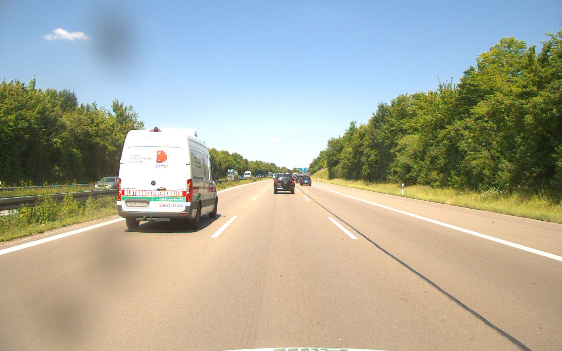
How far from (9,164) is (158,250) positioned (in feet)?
167

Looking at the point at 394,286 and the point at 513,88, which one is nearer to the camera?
the point at 394,286

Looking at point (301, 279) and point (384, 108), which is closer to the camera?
point (301, 279)

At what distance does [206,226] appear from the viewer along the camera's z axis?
46.3 feet

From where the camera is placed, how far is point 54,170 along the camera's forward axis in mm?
61108

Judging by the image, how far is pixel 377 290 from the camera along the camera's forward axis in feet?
20.8

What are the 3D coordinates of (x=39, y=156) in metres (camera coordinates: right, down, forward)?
(-29.79, -1.86, 57.25)

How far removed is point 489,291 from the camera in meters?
6.40

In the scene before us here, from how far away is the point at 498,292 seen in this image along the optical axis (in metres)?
6.41

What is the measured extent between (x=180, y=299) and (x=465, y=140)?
33.9 meters

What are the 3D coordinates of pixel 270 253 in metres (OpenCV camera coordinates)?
(-0.31, 1.51, 9.30)

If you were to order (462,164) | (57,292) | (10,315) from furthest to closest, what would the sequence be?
(462,164) → (57,292) → (10,315)

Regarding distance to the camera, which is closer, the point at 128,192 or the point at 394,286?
the point at 394,286

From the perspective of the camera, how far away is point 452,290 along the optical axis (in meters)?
6.48

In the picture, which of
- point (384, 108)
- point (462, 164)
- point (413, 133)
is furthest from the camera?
point (384, 108)

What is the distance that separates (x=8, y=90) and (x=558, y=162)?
187 ft

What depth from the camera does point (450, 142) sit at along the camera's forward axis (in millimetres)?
38273

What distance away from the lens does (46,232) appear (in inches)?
480

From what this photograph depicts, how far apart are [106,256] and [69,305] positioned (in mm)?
3336

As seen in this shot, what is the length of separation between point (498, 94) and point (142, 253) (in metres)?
25.8

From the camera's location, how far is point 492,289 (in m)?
6.52

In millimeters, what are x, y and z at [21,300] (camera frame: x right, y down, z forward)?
(-3202, 1480, 5724)

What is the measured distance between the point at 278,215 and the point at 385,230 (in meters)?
5.52
